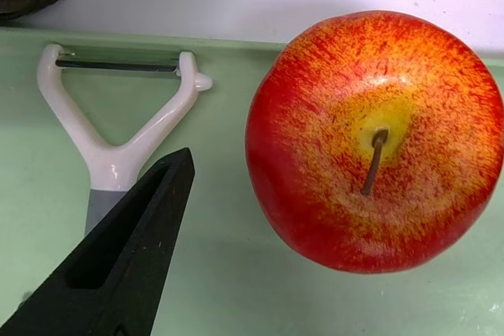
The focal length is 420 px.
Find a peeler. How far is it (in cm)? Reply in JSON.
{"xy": [115, 162], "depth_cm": 17.4}
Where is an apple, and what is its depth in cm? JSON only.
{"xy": [376, 120], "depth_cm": 11.5}
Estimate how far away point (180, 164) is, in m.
0.12
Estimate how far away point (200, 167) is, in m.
0.19
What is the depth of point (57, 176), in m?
0.19
